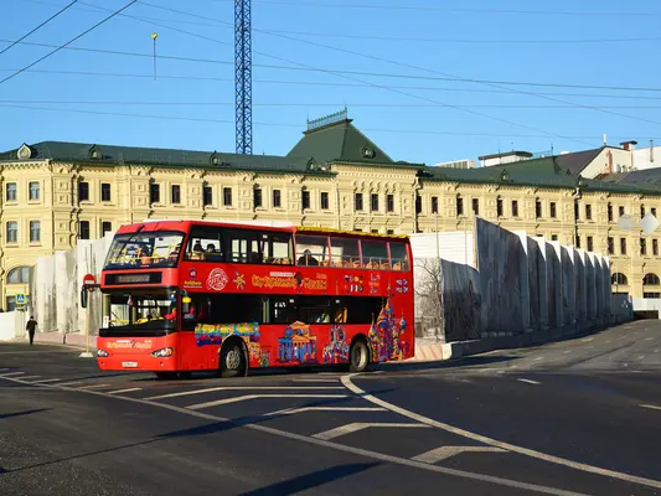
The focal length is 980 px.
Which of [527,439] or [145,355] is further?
[145,355]

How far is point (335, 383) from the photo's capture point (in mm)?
23129

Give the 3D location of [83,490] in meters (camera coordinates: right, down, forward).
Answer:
(-2.46, 2.42, 9.74)

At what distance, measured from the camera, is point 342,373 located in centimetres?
2887

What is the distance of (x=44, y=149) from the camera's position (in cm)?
7737

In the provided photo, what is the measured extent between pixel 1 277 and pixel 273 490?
70.5m

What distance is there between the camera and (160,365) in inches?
951

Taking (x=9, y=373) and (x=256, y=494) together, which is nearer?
(x=256, y=494)

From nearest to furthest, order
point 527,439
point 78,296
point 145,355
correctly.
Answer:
1. point 527,439
2. point 145,355
3. point 78,296

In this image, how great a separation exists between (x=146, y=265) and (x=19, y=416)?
29.5 ft

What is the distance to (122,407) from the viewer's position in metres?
17.4

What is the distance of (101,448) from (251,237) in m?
14.4

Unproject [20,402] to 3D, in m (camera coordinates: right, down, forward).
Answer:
(-5.82, 2.90, 18.34)

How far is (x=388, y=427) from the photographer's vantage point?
1460cm

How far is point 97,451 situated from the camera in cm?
1212

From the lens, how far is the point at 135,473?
10697 millimetres

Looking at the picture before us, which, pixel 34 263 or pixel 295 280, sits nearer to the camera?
pixel 295 280

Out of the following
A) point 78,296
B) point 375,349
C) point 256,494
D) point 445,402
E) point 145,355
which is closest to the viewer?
point 256,494

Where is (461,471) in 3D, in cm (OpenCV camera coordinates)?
(146, 249, 1093)

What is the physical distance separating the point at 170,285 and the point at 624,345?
33872 mm

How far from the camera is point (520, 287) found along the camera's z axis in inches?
2262

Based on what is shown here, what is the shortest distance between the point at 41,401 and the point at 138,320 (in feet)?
20.6

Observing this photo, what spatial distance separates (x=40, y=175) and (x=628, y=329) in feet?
154
